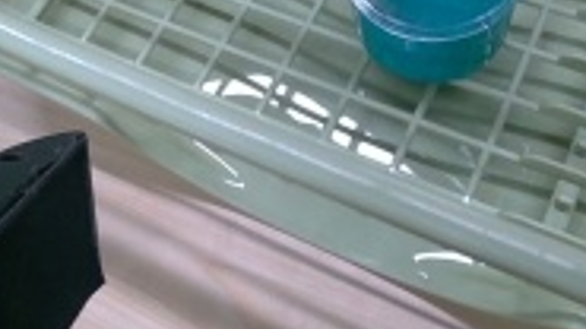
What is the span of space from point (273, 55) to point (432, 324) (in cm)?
12.9

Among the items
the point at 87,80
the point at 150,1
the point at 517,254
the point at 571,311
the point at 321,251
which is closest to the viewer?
the point at 517,254

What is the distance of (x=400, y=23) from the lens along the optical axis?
0.772 feet

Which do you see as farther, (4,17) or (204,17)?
(204,17)

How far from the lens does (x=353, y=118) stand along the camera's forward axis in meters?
0.282

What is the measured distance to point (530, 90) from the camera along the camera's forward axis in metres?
0.270

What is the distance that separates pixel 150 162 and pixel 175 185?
1.7 cm

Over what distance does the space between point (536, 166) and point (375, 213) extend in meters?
0.137

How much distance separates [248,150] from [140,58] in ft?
0.556

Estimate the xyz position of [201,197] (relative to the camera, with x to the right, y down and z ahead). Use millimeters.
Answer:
(-40, 14, 308)

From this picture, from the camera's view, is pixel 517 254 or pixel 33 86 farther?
pixel 33 86

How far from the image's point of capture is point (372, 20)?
0.242 metres

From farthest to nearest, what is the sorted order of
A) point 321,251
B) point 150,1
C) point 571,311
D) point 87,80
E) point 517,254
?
1. point 150,1
2. point 321,251
3. point 571,311
4. point 87,80
5. point 517,254

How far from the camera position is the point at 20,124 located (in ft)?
1.099

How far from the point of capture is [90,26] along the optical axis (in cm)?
31.3

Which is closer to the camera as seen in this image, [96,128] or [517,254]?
[517,254]

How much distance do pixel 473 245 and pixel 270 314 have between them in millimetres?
164

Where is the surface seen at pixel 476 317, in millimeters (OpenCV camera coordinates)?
(72, 60, 272)

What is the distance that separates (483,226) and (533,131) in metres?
0.146

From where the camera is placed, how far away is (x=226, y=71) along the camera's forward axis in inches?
11.69

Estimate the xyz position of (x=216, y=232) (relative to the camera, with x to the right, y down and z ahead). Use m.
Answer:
(-0.032, 0.029, 0.301)

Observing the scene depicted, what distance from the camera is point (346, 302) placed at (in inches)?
11.11

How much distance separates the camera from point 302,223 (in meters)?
0.292
